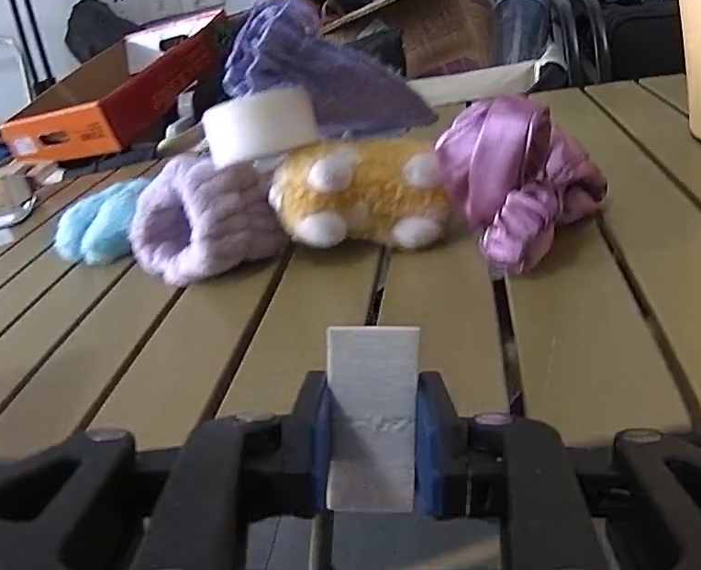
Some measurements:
camera proximity pixel x=50, y=228 vs the small white foam block at pixel x=372, y=410: The small white foam block at pixel x=372, y=410.
camera proximity pixel x=652, y=110 vs pixel x=170, y=310: Pixel x=170, y=310.
camera proximity pixel x=131, y=69 vs pixel x=285, y=13: Pixel x=285, y=13.
camera proximity pixel x=64, y=463 vs pixel x=351, y=297: Pixel x=64, y=463.
